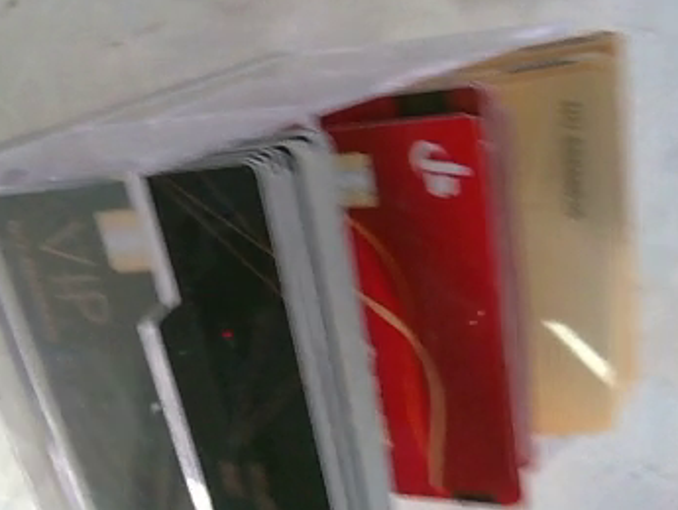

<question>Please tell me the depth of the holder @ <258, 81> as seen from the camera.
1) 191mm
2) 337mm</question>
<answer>1</answer>
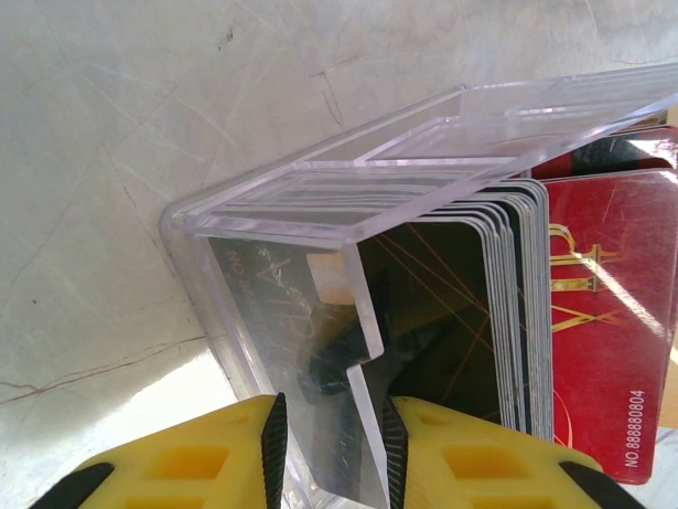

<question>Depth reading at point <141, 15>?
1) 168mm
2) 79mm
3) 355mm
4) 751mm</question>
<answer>2</answer>
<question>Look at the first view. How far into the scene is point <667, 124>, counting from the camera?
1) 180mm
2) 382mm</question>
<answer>2</answer>
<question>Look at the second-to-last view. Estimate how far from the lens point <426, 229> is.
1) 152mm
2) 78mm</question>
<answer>1</answer>
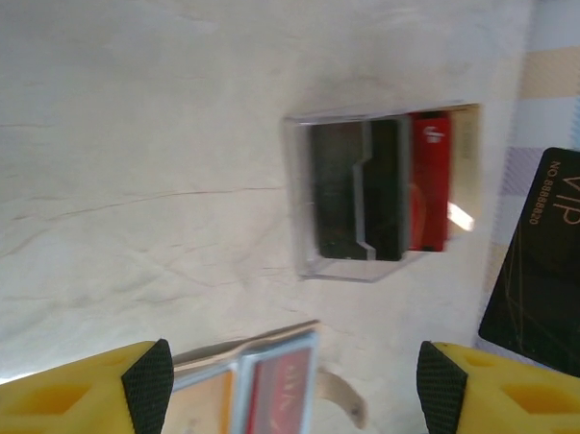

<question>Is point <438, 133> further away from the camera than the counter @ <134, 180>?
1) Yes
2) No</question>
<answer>1</answer>
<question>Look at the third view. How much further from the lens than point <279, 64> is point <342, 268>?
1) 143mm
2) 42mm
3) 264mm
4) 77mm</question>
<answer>4</answer>
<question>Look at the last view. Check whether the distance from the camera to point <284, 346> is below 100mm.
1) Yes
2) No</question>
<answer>2</answer>
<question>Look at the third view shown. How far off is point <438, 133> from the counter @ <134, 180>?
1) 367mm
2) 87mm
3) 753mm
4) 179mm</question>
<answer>4</answer>
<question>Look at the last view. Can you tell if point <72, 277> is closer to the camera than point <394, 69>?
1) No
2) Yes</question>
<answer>2</answer>
